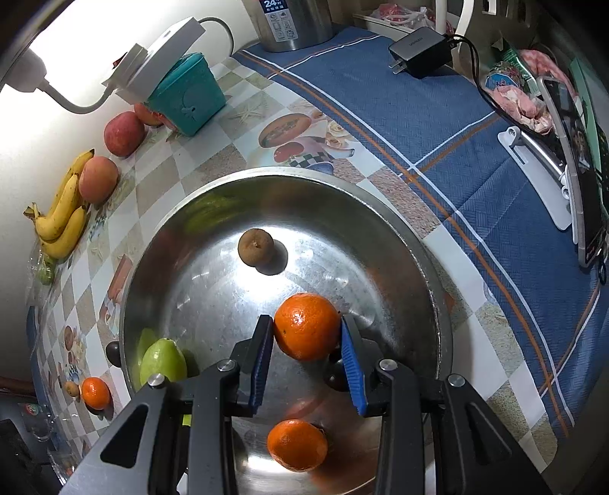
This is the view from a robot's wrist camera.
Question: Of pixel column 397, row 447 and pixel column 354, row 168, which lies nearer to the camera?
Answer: Pixel column 397, row 447, it seems.

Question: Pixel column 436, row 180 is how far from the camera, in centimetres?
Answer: That's 14.8 centimeters.

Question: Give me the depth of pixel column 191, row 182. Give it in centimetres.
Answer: Roughly 20.1 centimeters from the viewpoint.

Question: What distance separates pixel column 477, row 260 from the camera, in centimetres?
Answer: Approximately 12.7 centimeters.

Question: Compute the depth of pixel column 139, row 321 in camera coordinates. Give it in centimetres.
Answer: The camera is 15.4 centimeters from pixel column 139, row 321.

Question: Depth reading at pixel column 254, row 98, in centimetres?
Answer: 22.0 centimeters, roughly.

